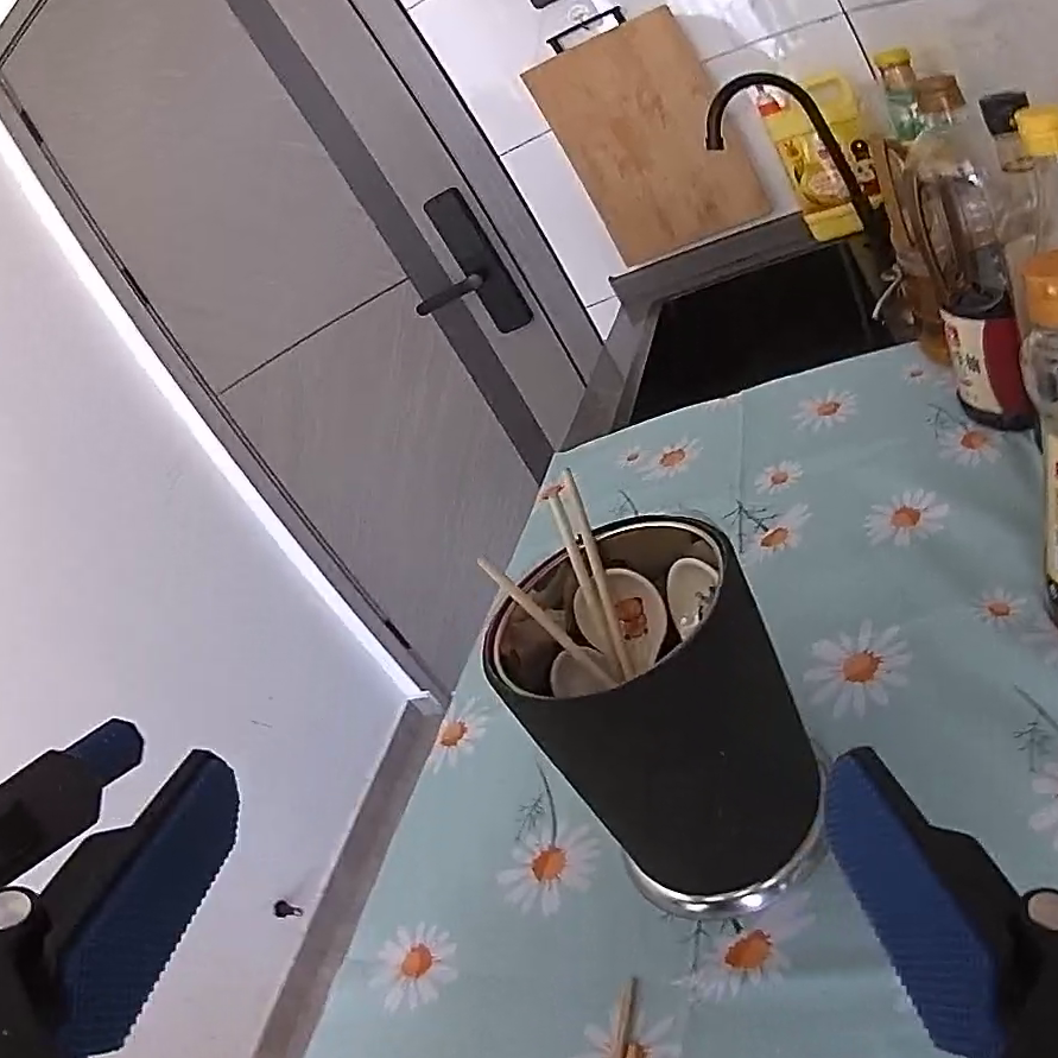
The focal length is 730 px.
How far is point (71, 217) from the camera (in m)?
1.281
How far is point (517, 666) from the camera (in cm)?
30.0
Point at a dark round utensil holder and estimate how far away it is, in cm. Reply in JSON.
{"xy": [696, 764], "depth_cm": 25.9}
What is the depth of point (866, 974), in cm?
25.0
